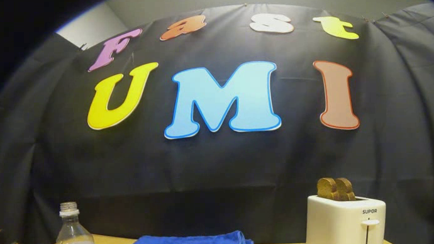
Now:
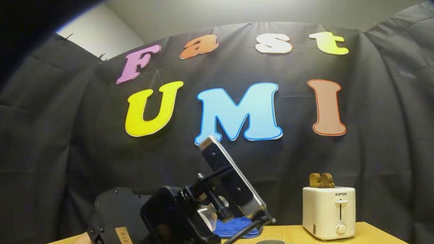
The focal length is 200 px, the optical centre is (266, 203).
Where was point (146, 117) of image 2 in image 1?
[111, 106]
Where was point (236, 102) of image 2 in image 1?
[221, 84]
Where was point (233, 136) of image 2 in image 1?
[214, 126]
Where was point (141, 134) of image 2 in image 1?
[104, 126]
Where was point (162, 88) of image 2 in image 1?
[133, 72]
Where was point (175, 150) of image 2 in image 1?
[142, 145]
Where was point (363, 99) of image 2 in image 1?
[376, 89]
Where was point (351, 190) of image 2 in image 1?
[381, 206]
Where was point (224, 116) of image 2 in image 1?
[205, 100]
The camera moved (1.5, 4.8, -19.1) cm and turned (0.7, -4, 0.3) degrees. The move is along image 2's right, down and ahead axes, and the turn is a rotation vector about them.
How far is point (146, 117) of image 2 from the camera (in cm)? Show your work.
Match in image 1: (111, 106)
Lens distortion: too large to triangulate
Depth by eye: about 71.4 cm
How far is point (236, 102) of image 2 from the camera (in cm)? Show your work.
Match in image 1: (221, 84)
Lens distortion: too large to triangulate
Depth by eye: about 72.9 cm
